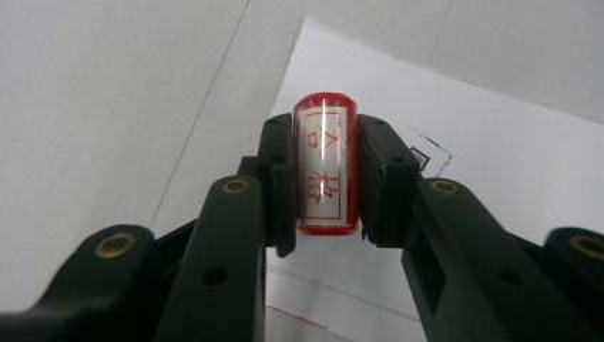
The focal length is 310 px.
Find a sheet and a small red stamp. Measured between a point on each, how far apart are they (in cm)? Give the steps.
Sheet: at (490, 143), depth ~ 13.8 cm
Small red stamp: at (325, 171), depth ~ 10.1 cm
Offset in the image plane ~ 7.8 cm
Depth offset = 13.8 - 10.1 = 3.7 cm
Total distance = sqrt(offset in the image plane**2 + depth offset**2) = sqrt(7.8**2 + 3.7**2) = 8.6 cm
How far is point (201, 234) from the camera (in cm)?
6.3
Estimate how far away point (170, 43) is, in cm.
14.7
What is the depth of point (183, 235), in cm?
7.7
